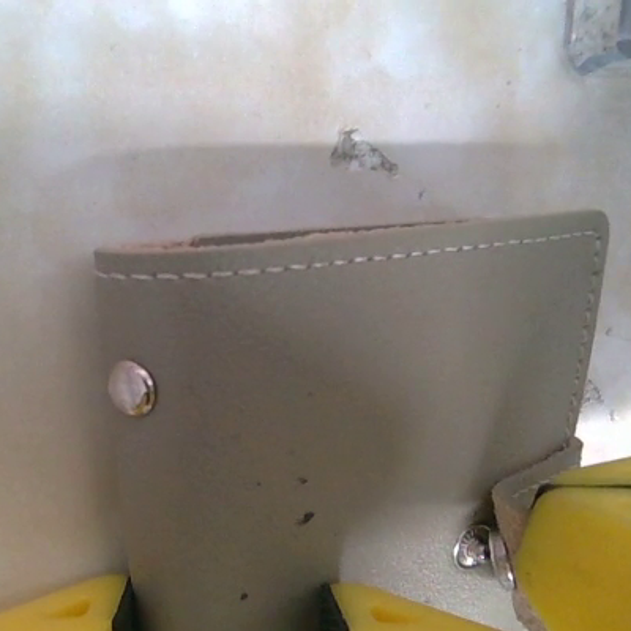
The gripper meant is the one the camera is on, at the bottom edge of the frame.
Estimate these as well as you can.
### For alignment with the card holder near (349, 426), would you move the gripper left or right?
Right.

### In the image seen by the wrist camera, must the arm shift upward or downward to aim at the card holder near (349, 426)?
Up.

